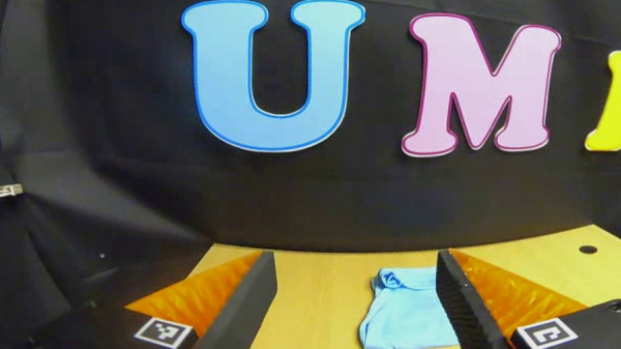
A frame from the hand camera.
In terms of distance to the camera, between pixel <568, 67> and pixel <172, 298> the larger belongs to pixel <568, 67>.
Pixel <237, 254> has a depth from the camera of 782 millimetres.
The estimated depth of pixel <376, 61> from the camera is 563 millimetres.
